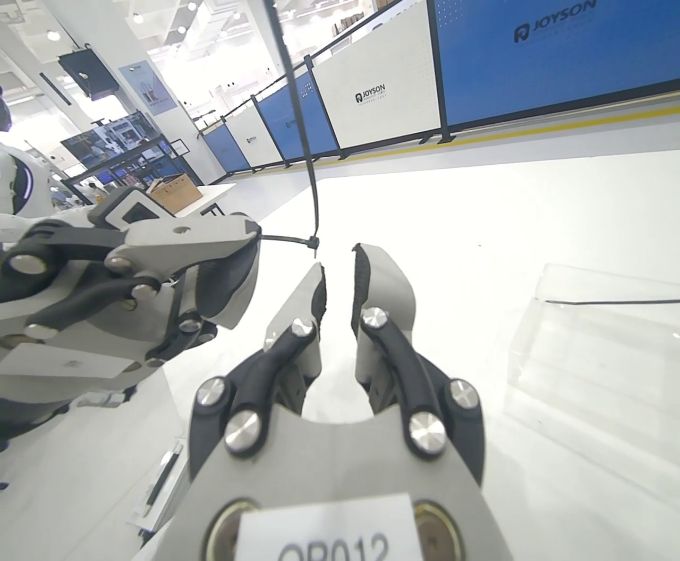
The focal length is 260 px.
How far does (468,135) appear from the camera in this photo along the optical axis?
2.059 metres

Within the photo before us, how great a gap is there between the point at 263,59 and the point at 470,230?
5831 millimetres

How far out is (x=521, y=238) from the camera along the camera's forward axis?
0.279 meters

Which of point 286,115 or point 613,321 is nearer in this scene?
point 613,321

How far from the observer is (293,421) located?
6.1 cm

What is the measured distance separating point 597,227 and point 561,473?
0.243 m

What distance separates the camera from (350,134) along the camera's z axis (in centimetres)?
279.0

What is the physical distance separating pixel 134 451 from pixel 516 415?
1668 mm

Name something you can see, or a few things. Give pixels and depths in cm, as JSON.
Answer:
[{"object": "white label", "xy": [332, 531], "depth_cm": 4.3}]

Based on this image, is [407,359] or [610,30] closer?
[407,359]

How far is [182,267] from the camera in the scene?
97 millimetres

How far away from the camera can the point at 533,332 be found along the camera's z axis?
0.654 ft

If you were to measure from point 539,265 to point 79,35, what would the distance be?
5.101 meters

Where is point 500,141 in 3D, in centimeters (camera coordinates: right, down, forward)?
(115.5, -94.5, 177.8)

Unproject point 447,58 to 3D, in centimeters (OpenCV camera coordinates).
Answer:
(77.9, -160.0, 181.6)

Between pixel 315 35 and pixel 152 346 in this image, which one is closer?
pixel 152 346

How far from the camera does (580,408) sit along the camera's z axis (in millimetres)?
154

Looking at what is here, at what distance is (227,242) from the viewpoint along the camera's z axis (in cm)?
9.7
